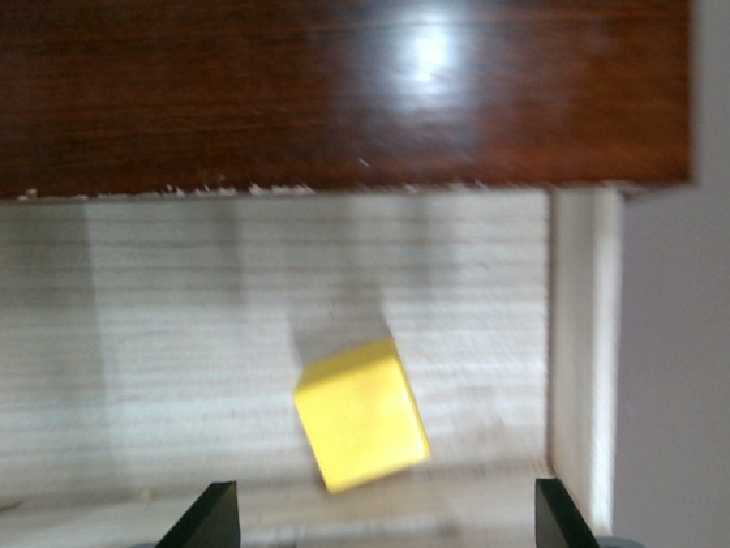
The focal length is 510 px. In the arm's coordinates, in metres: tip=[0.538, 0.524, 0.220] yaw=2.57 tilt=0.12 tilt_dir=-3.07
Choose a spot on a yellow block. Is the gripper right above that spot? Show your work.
Yellow block: at (355, 401)
Going straight down, the gripper lands at: (381, 423)
Error right in the image ≈ -0.012 m
Error up in the image ≈ 0.011 m
Image right, in the arm's axes = (cos(yaw), sin(yaw)) = (cos(2.57), sin(2.57)) = (-0.841, 0.541)
Image up, in the arm's axes = (-sin(yaw), cos(yaw)) = (-0.541, -0.841)
Move = error right * image right + error up * image up = -0.012 * (-0.841, 0.541) + 0.011 * (-0.541, -0.841) = (0.004, -0.016) m
New position = tip + move = (0.538, 0.524) + (0.004, -0.016) = (0.542, 0.508) m
Length of the move = sqrt(0.004^2 + (-0.016)^2) = 0.016 m
Lined up (within 0.02 m)? 0.016 < 0.02, so yes
